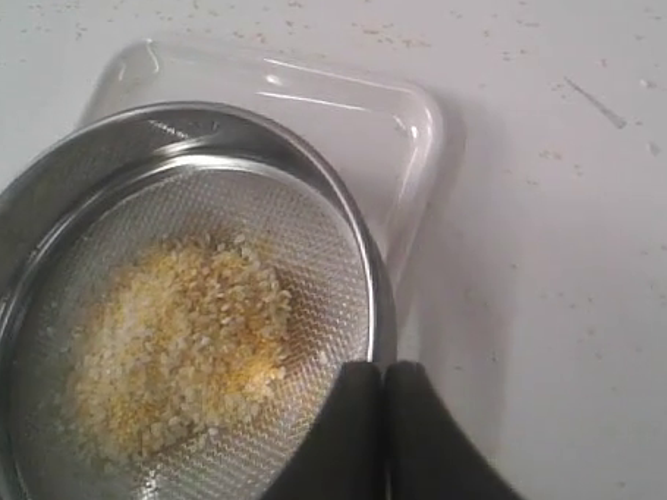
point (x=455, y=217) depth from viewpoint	33 centimetres
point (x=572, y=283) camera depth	31 centimetres
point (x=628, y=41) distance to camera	34 centimetres
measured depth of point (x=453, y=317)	31 centimetres
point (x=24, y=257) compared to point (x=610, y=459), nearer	Point (x=610, y=459)
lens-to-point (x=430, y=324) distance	31 centimetres
